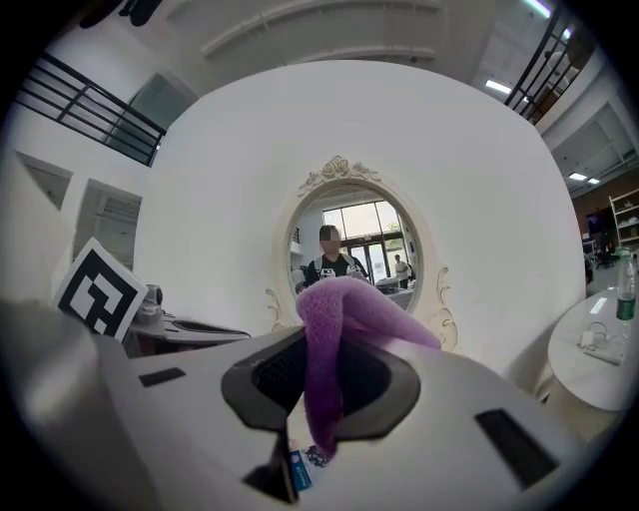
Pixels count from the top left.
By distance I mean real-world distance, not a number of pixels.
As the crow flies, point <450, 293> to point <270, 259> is 0.61 m.
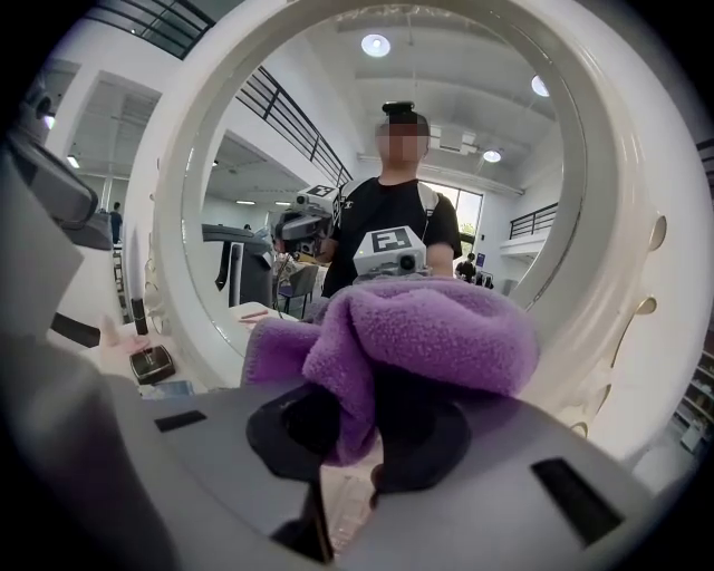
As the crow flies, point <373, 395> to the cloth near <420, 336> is 0.05 m.
